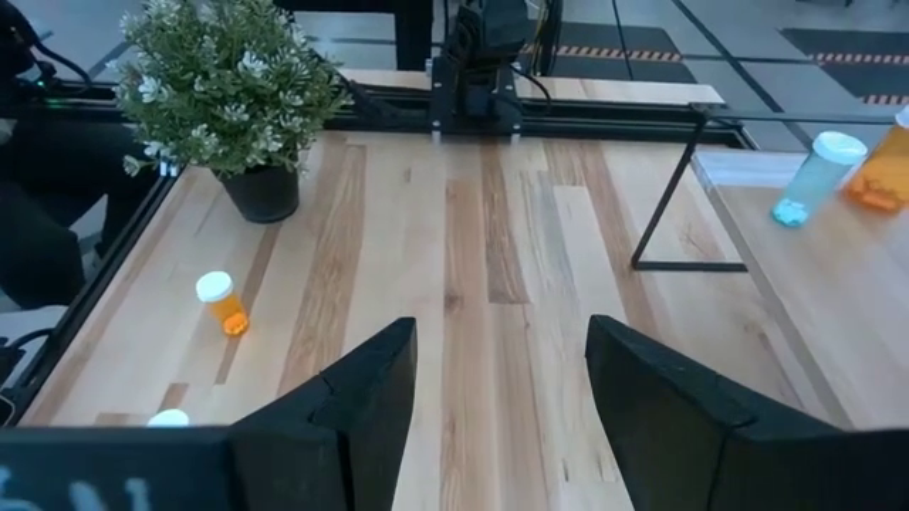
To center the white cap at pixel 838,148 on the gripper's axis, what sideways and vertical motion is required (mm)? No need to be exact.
220 right, then 21 up
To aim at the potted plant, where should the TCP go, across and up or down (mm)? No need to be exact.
195 left, then 53 up
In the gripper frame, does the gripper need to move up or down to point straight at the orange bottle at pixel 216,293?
down
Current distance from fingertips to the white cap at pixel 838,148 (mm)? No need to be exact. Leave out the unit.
291
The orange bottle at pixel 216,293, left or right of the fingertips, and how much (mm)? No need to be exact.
205 left
